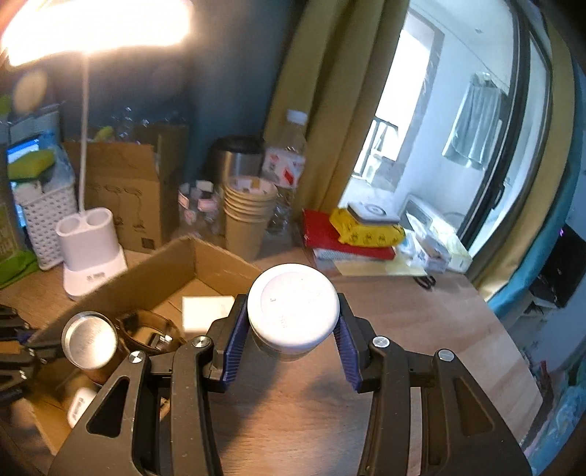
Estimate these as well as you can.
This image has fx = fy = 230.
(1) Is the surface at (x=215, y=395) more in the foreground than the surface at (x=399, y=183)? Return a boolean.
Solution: True
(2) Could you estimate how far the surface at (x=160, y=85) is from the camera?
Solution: Approximately 24.4 cm.
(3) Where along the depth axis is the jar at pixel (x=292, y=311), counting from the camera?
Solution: Approximately 9.4 cm.
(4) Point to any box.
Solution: (x=161, y=271)
